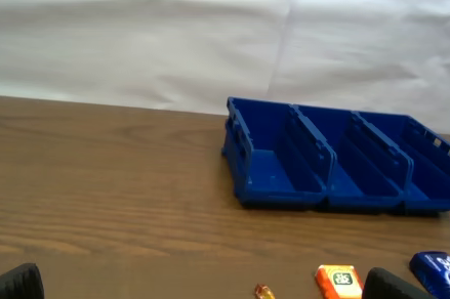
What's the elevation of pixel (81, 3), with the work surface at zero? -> Around 16.1 cm.
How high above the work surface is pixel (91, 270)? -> Around 0.0 cm.
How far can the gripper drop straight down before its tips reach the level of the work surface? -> Around 16.6 cm.
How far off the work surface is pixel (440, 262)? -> Around 2.4 cm.
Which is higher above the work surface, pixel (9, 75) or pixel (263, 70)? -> Pixel (263, 70).
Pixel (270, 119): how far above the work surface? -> Around 5.8 cm.
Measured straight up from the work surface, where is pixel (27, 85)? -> Around 2.4 cm.
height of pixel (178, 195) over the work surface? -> Around 0.0 cm.
